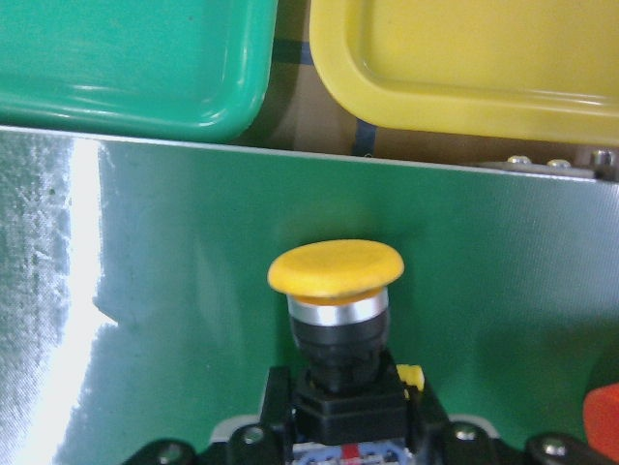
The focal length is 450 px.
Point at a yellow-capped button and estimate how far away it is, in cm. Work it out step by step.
Pixel: (342, 268)
Edges: (269, 269), (402, 269)
Size in pixels = 402 - 269 = 133 px
Real size: about 4.0 cm
Depth = focal length * real size / size in pixels = 450 * 4.0 / 133 = 13.5 cm
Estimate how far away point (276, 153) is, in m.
0.14
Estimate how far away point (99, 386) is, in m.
0.15
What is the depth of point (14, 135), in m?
0.14
